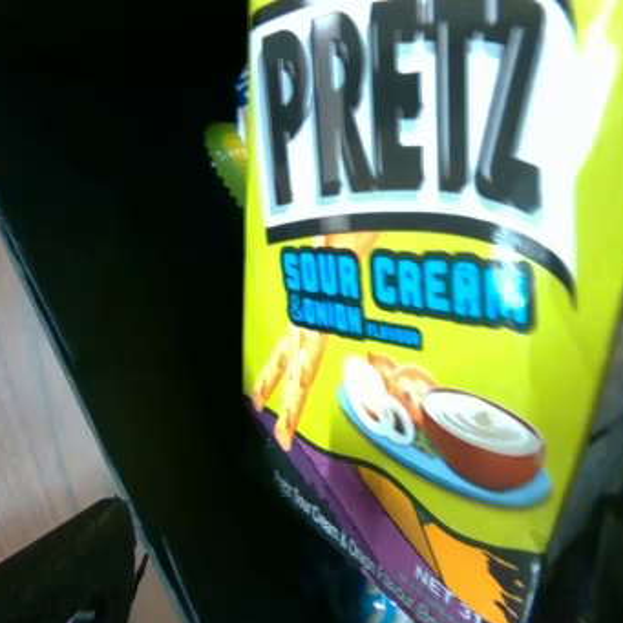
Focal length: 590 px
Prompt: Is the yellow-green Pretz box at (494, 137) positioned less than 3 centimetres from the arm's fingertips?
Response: Nope.

